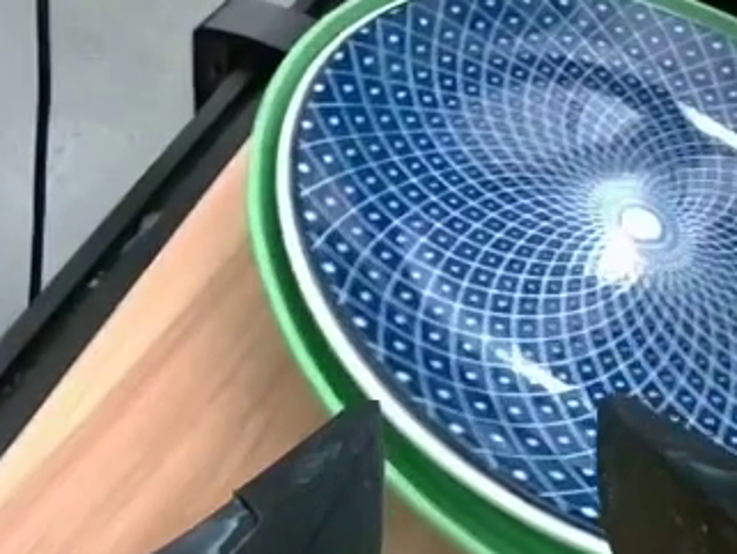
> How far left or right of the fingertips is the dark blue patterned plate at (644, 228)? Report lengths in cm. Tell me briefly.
6.8 cm to the right, more or less.
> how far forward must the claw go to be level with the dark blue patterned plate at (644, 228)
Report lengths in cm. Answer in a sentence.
I'd say 15.1 cm.
